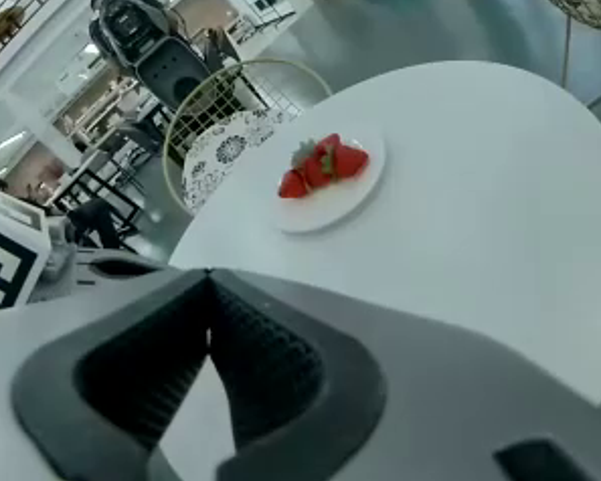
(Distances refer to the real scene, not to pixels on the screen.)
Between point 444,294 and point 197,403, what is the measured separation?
0.210 meters

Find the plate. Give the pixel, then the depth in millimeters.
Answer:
(349, 201), 295 millimeters

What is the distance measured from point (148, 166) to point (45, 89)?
2116mm

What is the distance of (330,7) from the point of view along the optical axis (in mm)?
3241

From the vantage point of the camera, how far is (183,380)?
4.02 inches

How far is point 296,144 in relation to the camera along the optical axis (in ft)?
1.389

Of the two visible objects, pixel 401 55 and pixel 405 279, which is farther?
pixel 401 55

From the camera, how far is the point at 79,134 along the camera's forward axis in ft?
11.428

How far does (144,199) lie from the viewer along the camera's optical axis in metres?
3.028

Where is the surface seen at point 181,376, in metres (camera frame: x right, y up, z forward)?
(-0.037, -0.047, 0.101)

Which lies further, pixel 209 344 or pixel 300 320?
pixel 209 344

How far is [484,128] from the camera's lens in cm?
24.7

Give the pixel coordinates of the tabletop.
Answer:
[500,225]

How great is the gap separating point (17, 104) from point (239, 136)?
15.341ft

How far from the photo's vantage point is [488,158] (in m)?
0.233

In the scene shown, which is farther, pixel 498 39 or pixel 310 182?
pixel 498 39

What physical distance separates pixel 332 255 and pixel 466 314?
0.387ft

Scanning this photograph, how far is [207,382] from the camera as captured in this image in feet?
0.888

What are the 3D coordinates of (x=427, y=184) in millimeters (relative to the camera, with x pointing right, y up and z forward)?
(107, 41, 258)
